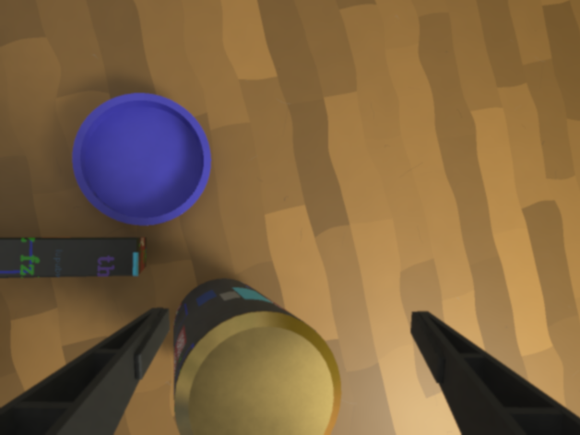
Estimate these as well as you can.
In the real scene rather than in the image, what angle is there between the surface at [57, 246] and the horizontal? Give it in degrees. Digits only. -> 0
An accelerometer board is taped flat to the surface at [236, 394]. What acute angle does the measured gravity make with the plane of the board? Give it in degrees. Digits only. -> 90
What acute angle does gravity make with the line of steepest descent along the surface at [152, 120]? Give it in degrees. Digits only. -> 90
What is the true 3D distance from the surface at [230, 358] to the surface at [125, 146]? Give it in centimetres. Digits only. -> 16.3
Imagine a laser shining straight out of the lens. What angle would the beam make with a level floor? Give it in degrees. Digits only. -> 77
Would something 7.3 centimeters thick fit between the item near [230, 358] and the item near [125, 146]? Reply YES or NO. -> NO
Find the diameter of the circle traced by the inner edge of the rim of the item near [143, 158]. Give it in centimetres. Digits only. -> 6.2
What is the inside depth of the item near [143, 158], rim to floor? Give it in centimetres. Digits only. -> 1.1
